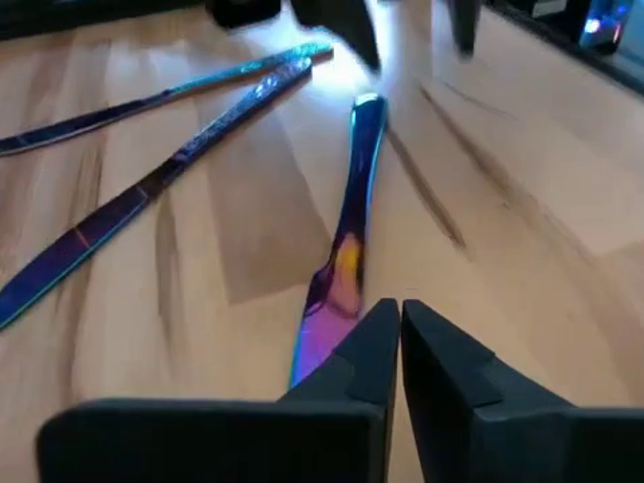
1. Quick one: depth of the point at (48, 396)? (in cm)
~14.5cm
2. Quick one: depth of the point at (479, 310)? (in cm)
~14.5cm
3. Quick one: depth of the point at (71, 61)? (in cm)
~35.9cm
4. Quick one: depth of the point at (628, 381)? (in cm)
~12.1cm
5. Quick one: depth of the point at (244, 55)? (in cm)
~32.3cm
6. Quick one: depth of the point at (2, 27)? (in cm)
~39.6cm
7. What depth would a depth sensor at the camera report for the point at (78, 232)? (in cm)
~20.0cm
